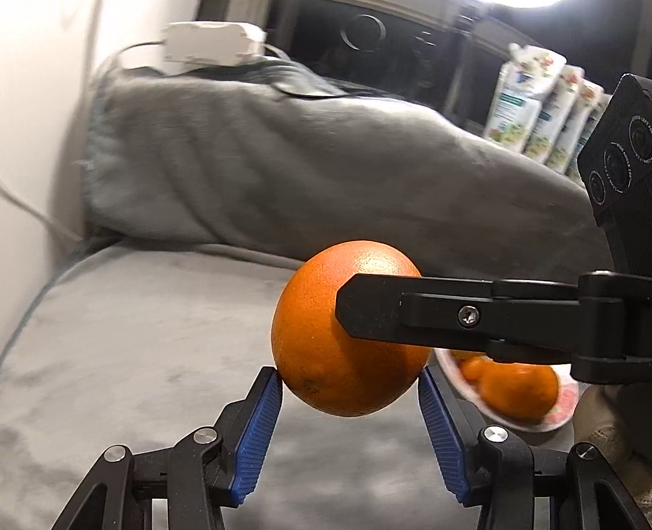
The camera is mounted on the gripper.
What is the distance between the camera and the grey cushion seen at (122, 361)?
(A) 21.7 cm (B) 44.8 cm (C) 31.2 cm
(A) 21.7 cm

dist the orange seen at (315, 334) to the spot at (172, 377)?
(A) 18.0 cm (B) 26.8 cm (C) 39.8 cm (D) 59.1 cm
(A) 18.0 cm

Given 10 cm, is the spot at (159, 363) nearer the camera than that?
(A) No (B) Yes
(A) No

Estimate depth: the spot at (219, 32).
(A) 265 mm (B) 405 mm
(A) 265 mm

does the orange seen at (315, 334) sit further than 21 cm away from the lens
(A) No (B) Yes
(A) No

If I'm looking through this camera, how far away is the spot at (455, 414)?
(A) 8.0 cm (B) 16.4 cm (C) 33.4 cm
(A) 8.0 cm

